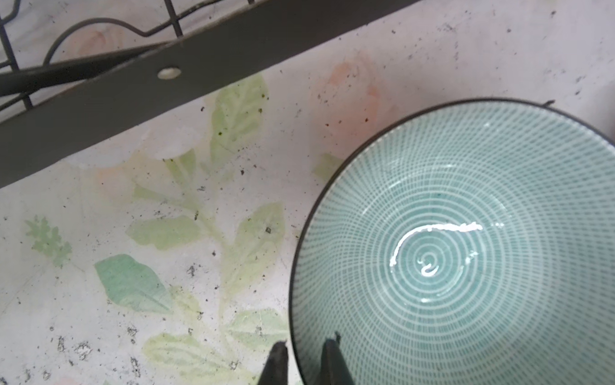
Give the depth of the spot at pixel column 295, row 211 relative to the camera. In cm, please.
16.9

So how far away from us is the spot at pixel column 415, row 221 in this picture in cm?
12.6

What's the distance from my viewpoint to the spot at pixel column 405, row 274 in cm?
13.1

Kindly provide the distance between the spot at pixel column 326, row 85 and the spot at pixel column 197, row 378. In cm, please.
17.8

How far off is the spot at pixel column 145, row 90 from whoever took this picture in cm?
11.6

